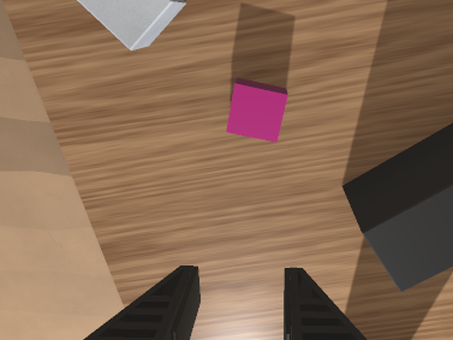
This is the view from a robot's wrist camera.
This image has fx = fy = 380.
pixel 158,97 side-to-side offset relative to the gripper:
2.7 inches to the left
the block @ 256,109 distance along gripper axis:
5.3 inches
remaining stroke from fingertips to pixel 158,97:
6.1 inches
